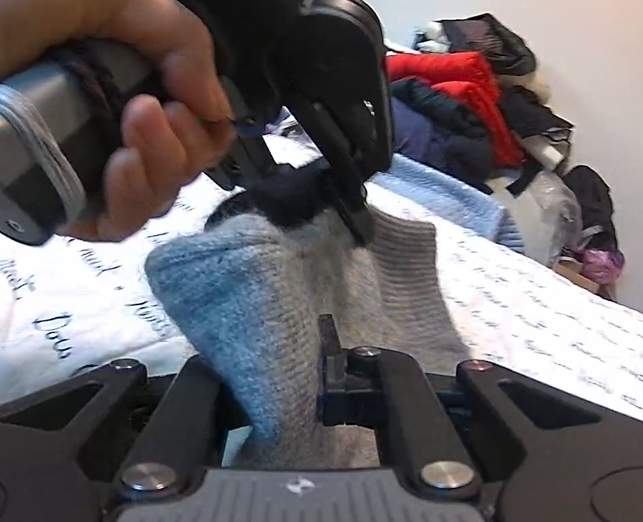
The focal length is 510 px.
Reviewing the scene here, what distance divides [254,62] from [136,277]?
7.95 inches

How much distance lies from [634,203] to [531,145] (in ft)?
2.31

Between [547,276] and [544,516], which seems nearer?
[544,516]

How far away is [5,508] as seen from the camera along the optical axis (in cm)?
4.6

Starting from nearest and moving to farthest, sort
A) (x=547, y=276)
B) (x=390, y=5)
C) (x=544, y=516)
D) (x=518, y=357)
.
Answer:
(x=544, y=516)
(x=518, y=357)
(x=547, y=276)
(x=390, y=5)

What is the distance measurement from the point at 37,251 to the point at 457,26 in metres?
2.08

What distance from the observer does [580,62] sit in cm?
209.8

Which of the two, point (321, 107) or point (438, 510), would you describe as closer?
point (438, 510)

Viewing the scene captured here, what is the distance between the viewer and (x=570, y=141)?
219.4 centimetres

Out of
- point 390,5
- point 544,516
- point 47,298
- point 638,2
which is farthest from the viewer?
point 390,5

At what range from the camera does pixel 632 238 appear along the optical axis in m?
2.13

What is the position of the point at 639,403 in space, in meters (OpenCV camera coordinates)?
(0.292, 0.138, 0.389)

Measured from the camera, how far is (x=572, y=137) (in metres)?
2.19

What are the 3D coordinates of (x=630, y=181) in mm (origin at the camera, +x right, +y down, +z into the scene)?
(1483, -343, 2090)

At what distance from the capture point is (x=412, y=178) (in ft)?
3.53

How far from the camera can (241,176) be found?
0.26m

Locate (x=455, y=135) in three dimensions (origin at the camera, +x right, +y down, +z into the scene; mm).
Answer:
(490, -449, 1770)

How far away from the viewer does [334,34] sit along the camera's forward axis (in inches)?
6.71

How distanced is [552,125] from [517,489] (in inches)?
85.24

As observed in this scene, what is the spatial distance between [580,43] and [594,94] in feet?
0.84

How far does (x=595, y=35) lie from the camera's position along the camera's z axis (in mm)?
2029

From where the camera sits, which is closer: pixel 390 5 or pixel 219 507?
pixel 219 507

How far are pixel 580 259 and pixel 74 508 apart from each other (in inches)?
88.31
